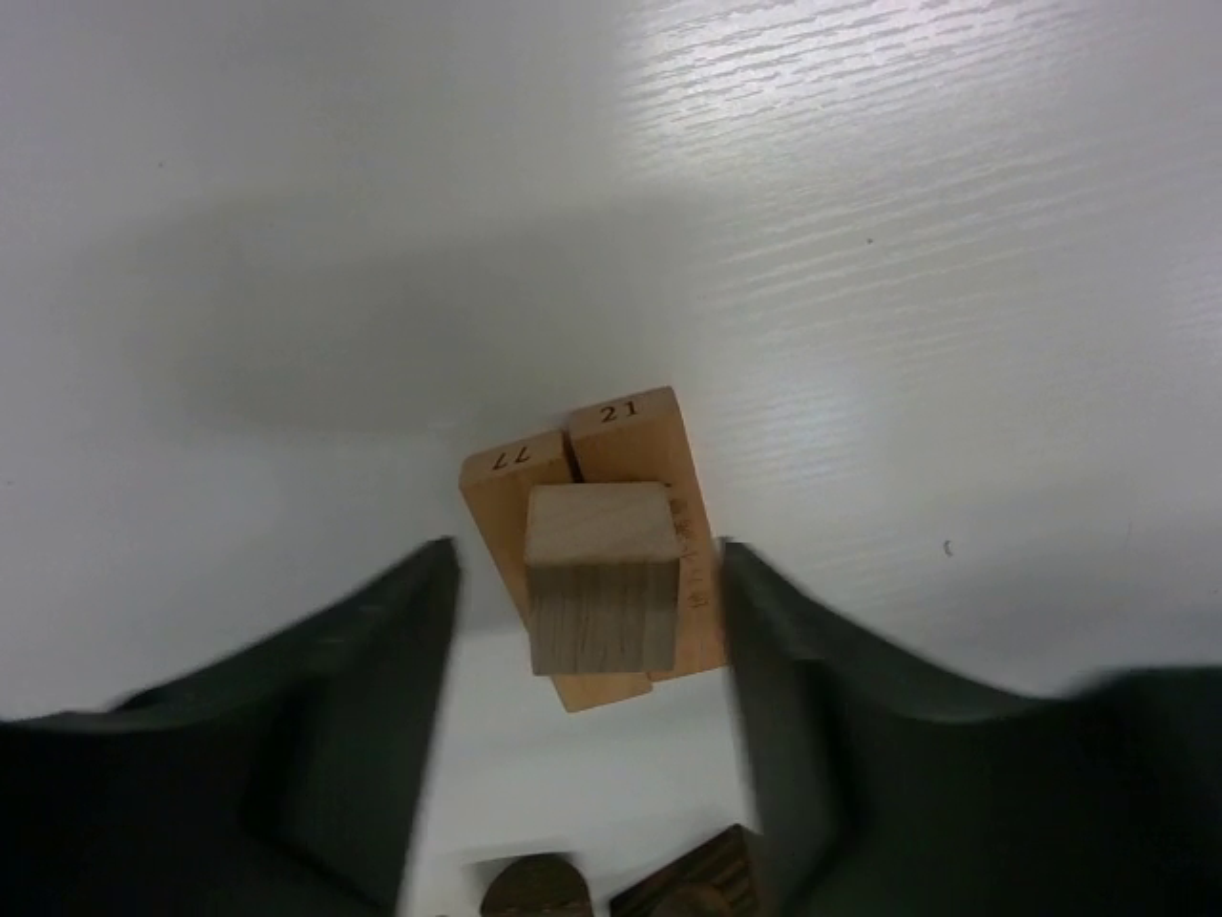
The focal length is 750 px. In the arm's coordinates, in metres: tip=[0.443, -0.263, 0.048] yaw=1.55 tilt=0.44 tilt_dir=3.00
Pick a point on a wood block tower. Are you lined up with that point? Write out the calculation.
Wood block tower: pixel (602, 554)
Spot straight below the gripper: (584, 552)
Error right in the image ≈ 0.003 m
Error up in the image ≈ 0.005 m
Image right, in the arm's axes = (cos(yaw), sin(yaw)) = (cos(1.55), sin(1.55)) = (0.021, 1.000)
Image up, in the arm's axes = (-sin(yaw), cos(yaw)) = (-1.000, 0.021)
Move = error right * image right + error up * image up = 0.003 * (0.021, 1.000) + 0.005 * (-1.000, 0.021) = (-0.005, 0.003) m
Target = tip + move = (0.443, -0.263) + (-0.005, 0.003) = (0.438, -0.260) m
Length of the move = sqrt((-0.005)^2 + 0.003^2) = 0.006 m
Lined up (within 0.02 m)? 0.006 < 0.02, so yes
